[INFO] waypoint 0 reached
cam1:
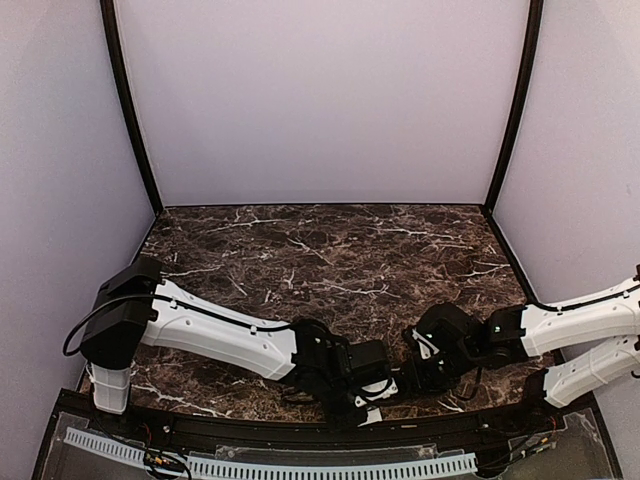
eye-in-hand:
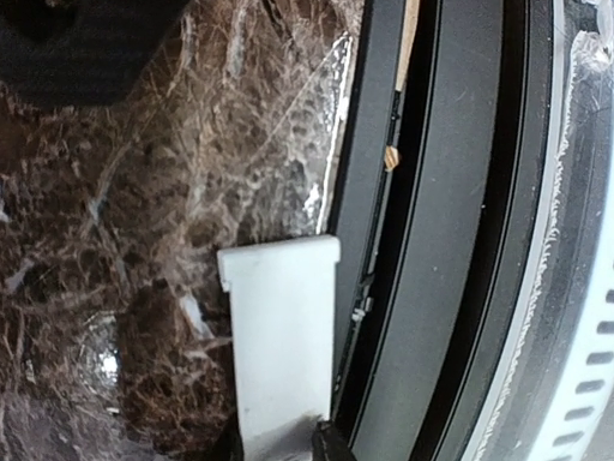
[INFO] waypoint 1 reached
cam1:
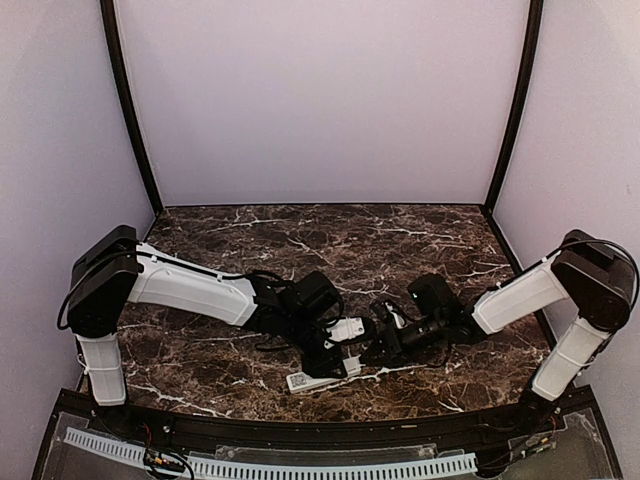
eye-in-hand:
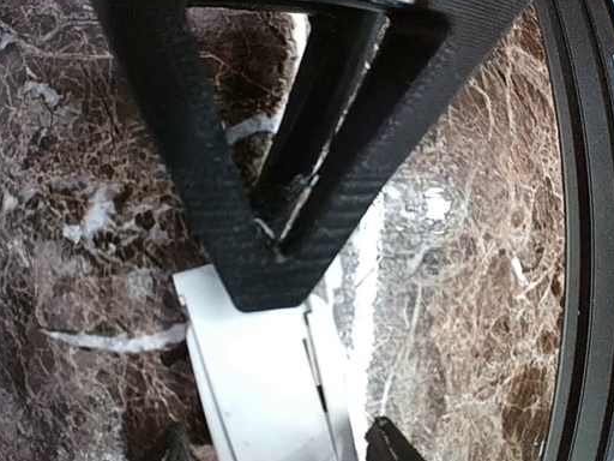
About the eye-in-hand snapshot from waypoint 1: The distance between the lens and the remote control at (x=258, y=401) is 9cm.
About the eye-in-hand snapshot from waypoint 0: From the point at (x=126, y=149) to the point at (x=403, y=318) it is 8cm.
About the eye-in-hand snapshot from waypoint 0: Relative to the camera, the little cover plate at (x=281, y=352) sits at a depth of 9cm.
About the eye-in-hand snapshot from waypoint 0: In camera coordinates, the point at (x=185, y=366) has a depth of 9cm.
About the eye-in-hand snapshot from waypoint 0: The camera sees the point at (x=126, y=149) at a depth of 8cm.
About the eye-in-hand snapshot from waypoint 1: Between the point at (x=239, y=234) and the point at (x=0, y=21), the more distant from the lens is the point at (x=0, y=21).
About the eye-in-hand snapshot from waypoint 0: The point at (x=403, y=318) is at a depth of 10cm.
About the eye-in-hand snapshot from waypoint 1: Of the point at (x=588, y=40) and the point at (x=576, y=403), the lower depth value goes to the point at (x=576, y=403).
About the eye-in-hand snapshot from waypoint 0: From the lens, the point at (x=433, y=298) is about 10cm away.
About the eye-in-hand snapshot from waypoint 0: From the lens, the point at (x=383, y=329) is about 10cm away.
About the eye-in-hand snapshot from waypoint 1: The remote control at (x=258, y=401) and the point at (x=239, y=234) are 5cm apart.
